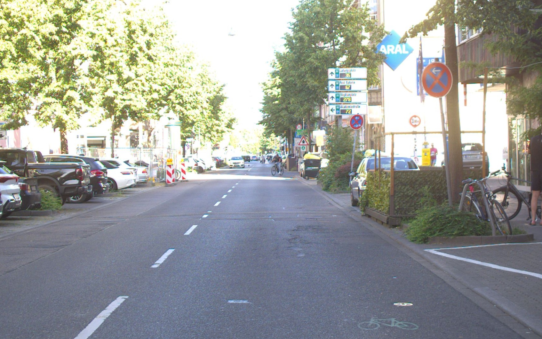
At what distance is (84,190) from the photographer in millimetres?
32341

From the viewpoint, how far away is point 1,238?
21.1 meters

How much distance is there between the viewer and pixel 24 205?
25209mm

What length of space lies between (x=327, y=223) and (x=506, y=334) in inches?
596

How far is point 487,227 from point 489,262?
256 cm

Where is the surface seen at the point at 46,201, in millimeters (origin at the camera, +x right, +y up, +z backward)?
(-5727, -810, -27942)

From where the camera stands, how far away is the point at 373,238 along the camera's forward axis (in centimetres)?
2015

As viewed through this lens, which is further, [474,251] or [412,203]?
[412,203]

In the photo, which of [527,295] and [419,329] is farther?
[527,295]

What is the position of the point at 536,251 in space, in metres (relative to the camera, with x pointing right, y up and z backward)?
(3.85, -1.18, -15.90)

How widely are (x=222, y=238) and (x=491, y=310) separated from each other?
9402mm

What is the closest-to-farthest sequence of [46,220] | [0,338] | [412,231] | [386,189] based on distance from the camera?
[0,338]
[412,231]
[386,189]
[46,220]

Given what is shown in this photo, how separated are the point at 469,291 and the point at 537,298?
3.41 feet

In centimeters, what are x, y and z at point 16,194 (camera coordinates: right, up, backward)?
(-578, -57, -2490)

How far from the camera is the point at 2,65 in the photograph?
110 feet

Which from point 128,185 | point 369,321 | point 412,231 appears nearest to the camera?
point 369,321

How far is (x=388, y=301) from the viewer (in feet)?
37.2

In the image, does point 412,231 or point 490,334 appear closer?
point 490,334

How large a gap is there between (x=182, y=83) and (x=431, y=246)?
50.9 metres

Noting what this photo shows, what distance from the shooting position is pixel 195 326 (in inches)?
381

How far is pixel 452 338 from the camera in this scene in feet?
29.9

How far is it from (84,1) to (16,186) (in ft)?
21.1

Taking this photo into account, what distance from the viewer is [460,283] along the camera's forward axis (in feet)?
42.5
